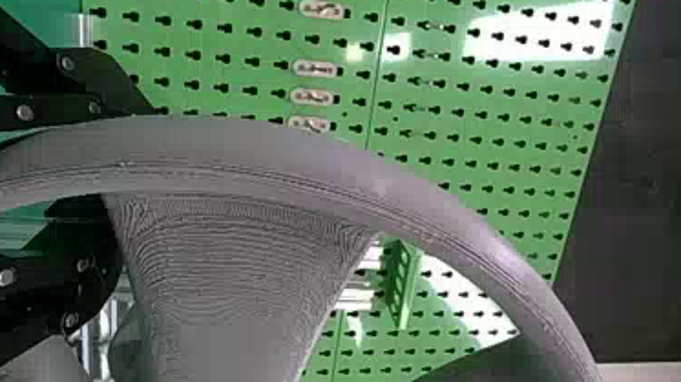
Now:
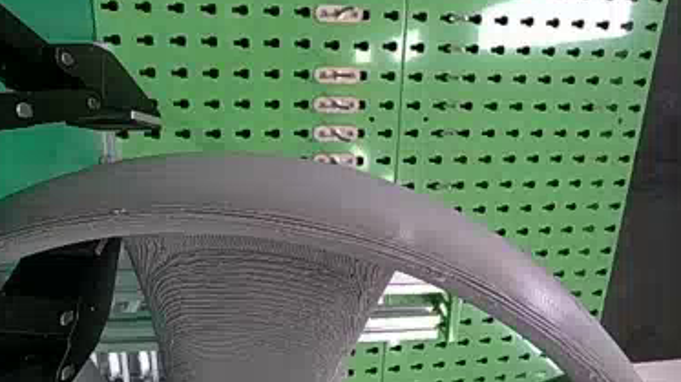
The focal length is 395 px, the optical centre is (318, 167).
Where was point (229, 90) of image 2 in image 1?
[209, 73]
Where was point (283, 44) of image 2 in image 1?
[265, 34]
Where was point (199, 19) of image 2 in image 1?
[186, 1]
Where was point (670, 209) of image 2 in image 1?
[615, 224]
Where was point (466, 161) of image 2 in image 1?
[430, 162]
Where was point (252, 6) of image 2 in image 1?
out of view
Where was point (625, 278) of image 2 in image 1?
[567, 282]
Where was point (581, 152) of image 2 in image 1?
[537, 163]
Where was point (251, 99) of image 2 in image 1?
[229, 84]
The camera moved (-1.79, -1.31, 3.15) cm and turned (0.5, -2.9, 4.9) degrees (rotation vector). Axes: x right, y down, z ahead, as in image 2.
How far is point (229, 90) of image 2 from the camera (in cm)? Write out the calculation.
In image 1: (209, 73)
Lens distortion: small
Without the rotation = (209, 73) rotated by (-0.5, 2.9, -4.9) degrees = (223, 86)
Parallax in x = 223 - 229 = -6 px, too small to triangulate
Depth by eye ≈ 65.2 cm
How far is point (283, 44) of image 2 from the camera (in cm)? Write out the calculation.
In image 1: (265, 34)
Lens distortion: small
Without the rotation = (265, 34) rotated by (-0.5, 2.9, -4.9) degrees = (274, 43)
Parallax in x = 274 - 283 = -9 px, too small to triangulate
Depth by eye ≈ 64.9 cm
